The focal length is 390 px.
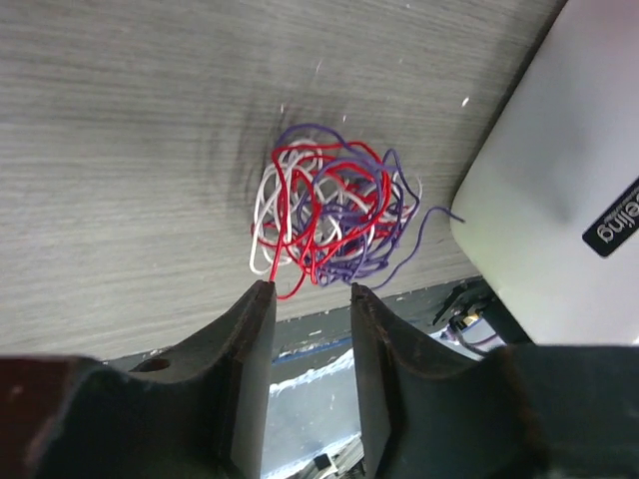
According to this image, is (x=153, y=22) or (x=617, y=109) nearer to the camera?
(x=153, y=22)

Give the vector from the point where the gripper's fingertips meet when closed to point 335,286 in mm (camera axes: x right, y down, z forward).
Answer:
(15, 17, 156)

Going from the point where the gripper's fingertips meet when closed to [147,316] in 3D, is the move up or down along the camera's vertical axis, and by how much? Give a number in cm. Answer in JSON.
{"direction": "down", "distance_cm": 2.5}

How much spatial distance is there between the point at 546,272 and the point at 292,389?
0.292 meters

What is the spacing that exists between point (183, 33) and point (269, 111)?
46 mm

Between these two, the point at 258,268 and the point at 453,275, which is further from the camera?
the point at 453,275

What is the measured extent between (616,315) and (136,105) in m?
0.225

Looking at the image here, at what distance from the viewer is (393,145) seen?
8.64 inches

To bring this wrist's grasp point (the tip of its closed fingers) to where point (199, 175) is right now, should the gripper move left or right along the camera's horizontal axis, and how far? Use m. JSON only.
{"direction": "left", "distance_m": 0.050}

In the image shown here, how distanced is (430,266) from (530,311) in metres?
0.141

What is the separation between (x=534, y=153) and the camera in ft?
0.701

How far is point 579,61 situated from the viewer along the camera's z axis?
0.189 metres

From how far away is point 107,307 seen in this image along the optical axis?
0.674 feet

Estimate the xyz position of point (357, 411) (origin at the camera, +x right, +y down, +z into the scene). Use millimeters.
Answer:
(60, 272, 625)

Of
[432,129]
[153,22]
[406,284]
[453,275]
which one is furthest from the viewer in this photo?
[453,275]

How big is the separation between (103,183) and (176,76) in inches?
2.06

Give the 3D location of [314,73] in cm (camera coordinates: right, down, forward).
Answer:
(-0.3, -7.1, 16.4)

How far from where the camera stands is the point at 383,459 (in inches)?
3.18

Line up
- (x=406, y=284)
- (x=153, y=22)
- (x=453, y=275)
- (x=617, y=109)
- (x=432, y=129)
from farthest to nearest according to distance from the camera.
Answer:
(x=453, y=275), (x=406, y=284), (x=432, y=129), (x=617, y=109), (x=153, y=22)

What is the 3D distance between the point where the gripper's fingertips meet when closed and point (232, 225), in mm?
75

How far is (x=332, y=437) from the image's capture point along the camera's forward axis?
0.675 m

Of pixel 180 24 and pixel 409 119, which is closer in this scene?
pixel 180 24

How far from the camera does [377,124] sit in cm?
20.2

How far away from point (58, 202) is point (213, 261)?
3.30 inches

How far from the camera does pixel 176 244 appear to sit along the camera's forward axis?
19.7 cm

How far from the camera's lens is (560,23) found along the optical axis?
198 millimetres

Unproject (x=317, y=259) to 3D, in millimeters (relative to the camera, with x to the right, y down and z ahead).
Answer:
(-2, 9, 185)
